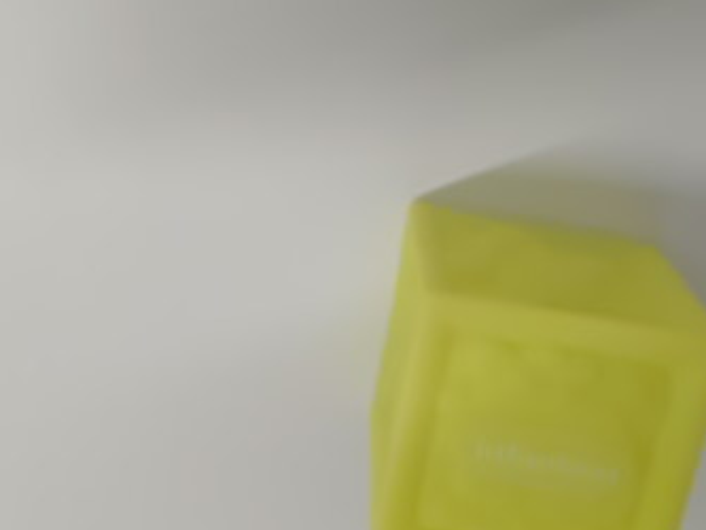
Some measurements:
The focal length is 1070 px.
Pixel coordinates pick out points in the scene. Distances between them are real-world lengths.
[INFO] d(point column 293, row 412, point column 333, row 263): 3.8 centimetres
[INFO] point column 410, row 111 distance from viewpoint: 22.7 centimetres
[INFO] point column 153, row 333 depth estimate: 24.7 centimetres
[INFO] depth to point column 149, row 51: 22.4 centimetres
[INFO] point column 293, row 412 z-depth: 25.3 centimetres
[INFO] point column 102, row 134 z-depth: 23.0 centimetres
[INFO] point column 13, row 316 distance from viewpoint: 24.6 centimetres
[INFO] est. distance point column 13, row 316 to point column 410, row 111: 10.1 centimetres
